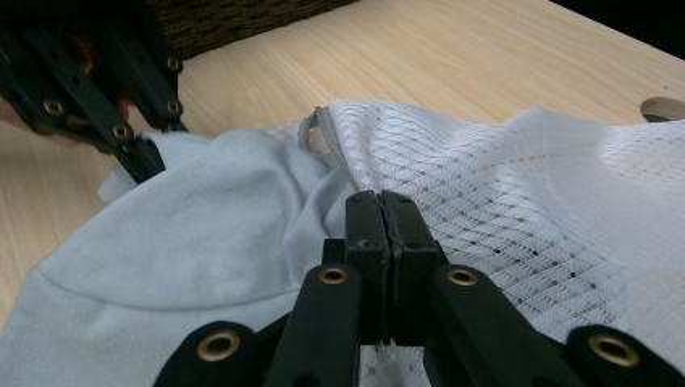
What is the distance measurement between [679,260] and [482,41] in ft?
0.761

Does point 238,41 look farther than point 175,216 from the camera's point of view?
Yes

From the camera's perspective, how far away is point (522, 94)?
0.284 metres

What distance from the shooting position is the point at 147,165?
6.35 inches

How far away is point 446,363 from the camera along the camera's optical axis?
0.067 meters

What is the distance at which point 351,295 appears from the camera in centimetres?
6.4

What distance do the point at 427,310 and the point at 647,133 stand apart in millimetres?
259

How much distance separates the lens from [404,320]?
0.078 meters

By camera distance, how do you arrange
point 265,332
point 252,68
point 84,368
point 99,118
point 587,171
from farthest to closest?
point 252,68 → point 587,171 → point 84,368 → point 99,118 → point 265,332

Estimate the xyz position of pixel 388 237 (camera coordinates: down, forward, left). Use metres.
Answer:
(0.011, 0.085, -0.011)

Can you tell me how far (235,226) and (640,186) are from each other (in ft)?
0.839

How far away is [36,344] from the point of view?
16.9cm

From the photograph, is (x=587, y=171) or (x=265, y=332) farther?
(x=587, y=171)

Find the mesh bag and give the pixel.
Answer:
(524,186)

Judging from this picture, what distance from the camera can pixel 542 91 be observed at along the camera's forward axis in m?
0.286

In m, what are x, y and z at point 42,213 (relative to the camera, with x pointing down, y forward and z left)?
(0.013, 0.220, 0.189)

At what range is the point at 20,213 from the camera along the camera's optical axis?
0.220m

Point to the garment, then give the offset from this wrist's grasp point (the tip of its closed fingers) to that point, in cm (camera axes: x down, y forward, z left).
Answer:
(201, 234), offset (1.5, 6.8, 8.1)

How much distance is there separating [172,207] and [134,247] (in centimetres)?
2.9
